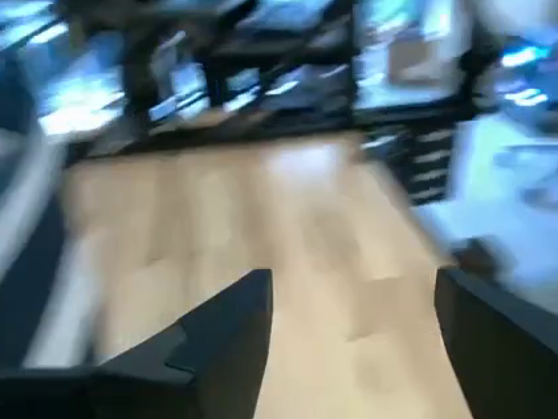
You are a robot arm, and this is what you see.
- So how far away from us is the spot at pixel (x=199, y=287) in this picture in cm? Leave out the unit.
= 53.7
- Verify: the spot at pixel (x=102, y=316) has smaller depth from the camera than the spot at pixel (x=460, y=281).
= No
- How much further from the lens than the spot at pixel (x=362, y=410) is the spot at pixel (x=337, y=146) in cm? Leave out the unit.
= 53.0
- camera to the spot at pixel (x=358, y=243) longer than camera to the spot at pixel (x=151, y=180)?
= No
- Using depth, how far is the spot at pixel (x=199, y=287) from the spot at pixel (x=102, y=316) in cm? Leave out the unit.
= 11.2
